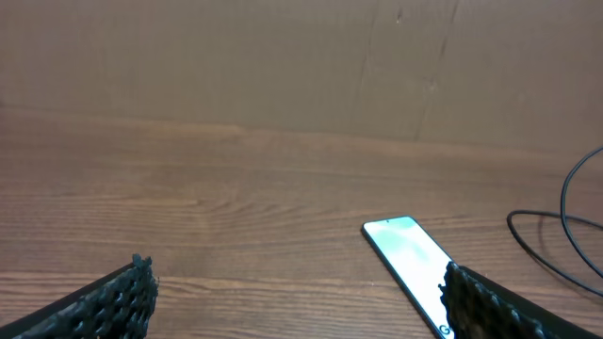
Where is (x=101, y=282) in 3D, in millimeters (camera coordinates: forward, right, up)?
(76, -50, -28)

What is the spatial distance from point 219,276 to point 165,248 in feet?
0.23

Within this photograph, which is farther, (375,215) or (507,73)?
(507,73)

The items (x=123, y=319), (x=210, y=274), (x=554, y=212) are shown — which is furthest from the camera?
(x=554, y=212)

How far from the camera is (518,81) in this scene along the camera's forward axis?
606 mm

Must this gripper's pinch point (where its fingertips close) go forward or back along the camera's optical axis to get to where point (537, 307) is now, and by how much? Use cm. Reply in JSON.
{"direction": "back", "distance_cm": 2.8}

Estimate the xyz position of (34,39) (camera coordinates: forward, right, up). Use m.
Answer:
(0.524, -0.462, 0.226)

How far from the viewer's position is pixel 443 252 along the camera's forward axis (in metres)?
0.35

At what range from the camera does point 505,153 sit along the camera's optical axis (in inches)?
25.12

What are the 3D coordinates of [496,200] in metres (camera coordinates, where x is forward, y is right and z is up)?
(0.476, 0.304, -0.047)

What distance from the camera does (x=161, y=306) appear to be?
0.862 ft

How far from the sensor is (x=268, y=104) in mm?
601

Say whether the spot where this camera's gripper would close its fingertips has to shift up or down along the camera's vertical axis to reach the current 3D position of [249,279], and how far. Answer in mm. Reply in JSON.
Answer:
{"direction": "down", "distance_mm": 72}

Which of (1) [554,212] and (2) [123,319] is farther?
(1) [554,212]

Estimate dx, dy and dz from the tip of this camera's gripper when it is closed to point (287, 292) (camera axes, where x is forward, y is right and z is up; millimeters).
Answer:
(194, -13, -82)

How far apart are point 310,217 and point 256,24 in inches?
14.07

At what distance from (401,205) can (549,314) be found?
38.2cm

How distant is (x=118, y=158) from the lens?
458 mm

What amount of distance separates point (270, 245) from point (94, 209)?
8.39 inches

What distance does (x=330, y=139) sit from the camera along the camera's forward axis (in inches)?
23.70

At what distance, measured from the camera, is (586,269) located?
36.1cm

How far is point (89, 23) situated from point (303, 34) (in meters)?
0.37

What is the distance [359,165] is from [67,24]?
0.55m

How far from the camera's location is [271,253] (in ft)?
1.08

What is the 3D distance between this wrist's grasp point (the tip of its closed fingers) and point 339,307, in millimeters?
211

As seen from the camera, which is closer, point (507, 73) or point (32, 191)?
point (32, 191)

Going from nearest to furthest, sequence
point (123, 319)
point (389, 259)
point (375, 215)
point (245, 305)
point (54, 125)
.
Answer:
point (123, 319)
point (245, 305)
point (389, 259)
point (375, 215)
point (54, 125)
